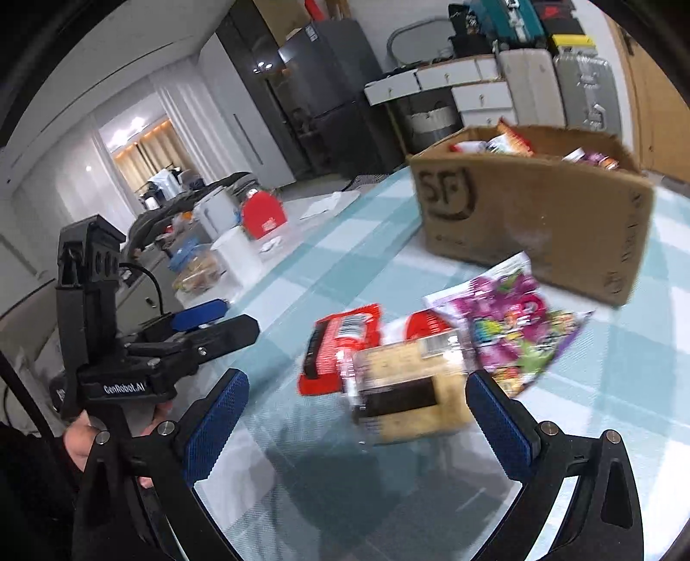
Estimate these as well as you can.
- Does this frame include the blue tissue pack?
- no
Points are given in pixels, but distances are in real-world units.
- dist the spot at pixel (173, 175) to the spot at pixel (549, 199)? Answer in a sentence.
- The 3D distance between the spot at pixel (173, 175) and the spot at pixel (549, 199) comes to 224.3 in.
- Point to a biscuit pack.
- (409, 388)
- distance from camera to the red pack at (340, 345)? Answer in a sentence.
- From the viewpoint of this photo, the red pack at (340, 345) is 8.3 in away.
